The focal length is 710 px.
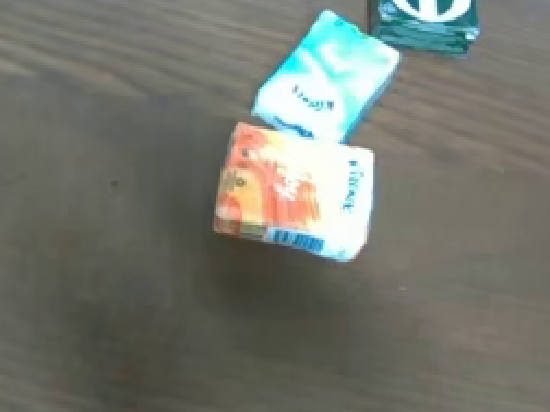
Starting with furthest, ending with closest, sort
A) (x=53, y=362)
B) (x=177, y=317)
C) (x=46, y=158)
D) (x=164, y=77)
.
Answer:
(x=164, y=77) > (x=46, y=158) > (x=177, y=317) > (x=53, y=362)

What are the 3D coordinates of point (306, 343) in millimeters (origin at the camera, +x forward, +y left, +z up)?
(340, -15, -66)

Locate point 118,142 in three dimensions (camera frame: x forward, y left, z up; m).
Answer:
(0.371, 0.081, 0.033)

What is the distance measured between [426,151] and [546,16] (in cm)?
15.4

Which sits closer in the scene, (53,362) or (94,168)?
(53,362)

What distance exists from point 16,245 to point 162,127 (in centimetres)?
9.8

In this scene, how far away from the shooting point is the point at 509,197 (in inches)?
15.78

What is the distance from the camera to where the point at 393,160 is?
1.307ft

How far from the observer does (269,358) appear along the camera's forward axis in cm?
33.3

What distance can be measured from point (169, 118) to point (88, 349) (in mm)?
132

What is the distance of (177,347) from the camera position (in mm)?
327

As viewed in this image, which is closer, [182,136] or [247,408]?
[247,408]

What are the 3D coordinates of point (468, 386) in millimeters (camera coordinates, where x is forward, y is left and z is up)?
(345, -94, -89)

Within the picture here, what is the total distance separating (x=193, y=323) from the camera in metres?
0.334

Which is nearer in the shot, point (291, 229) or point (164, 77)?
point (291, 229)

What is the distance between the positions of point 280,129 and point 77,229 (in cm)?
11.6

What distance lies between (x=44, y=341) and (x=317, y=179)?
0.484 feet

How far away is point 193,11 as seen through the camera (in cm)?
42.0

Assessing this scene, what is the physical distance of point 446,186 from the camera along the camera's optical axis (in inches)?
15.60

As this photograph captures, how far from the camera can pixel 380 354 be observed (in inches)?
13.55

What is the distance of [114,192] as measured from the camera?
35.8 centimetres

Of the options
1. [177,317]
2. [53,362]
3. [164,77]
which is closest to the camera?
[53,362]

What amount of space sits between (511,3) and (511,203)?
6.18 inches
